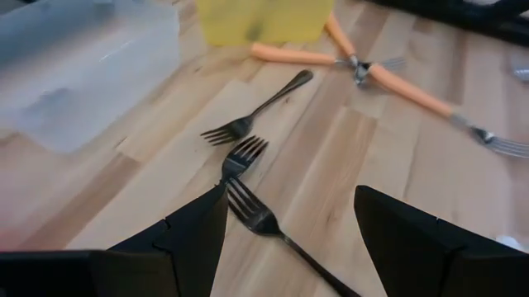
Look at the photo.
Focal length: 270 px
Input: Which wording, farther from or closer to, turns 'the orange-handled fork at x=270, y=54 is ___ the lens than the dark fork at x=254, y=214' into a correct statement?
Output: Farther from.
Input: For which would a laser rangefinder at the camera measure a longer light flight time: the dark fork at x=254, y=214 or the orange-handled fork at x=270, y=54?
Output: The orange-handled fork.
